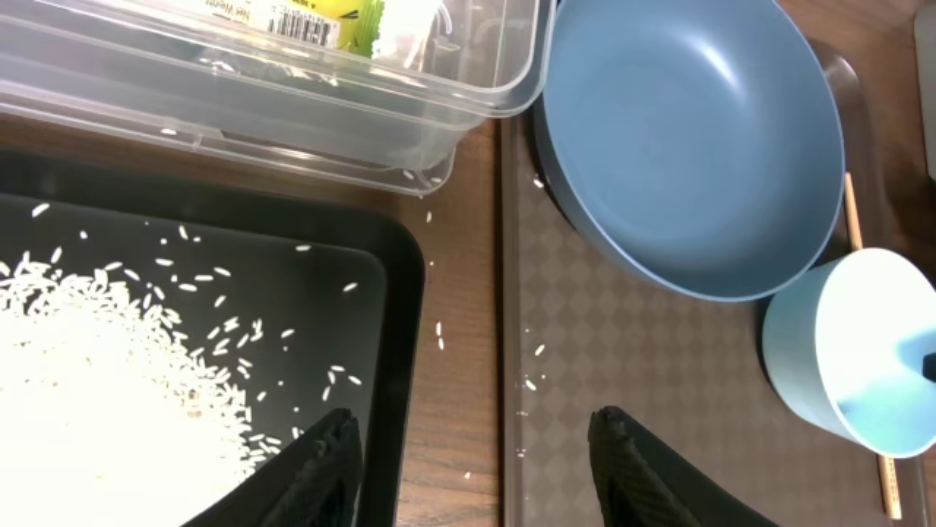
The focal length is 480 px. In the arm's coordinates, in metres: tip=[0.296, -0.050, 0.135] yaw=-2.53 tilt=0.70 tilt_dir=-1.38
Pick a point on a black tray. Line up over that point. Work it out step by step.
Black tray: at (356, 327)
Going straight down, the gripper lands at: (370, 383)
Error right in the image: about -0.008 m
Error up in the image: about 0.027 m
Image right, in the arm's axes = (cos(yaw), sin(yaw)) = (cos(-2.53), sin(-2.53)) = (-0.819, -0.574)
Image up, in the arm's axes = (-sin(yaw), cos(yaw)) = (0.574, -0.819)
Move = error right * image right + error up * image up = -0.008 * (-0.819, -0.574) + 0.027 * (0.574, -0.819) = (0.022, -0.018) m
Target = tip + move = (0.296, -0.050) + (0.022, -0.018) = (0.318, -0.068) m
Length of the move = sqrt(0.022^2 + (-0.018)^2) = 0.028 m
Lined up before moving (within 0.02 m)? 0.028 >= 0.02, so no
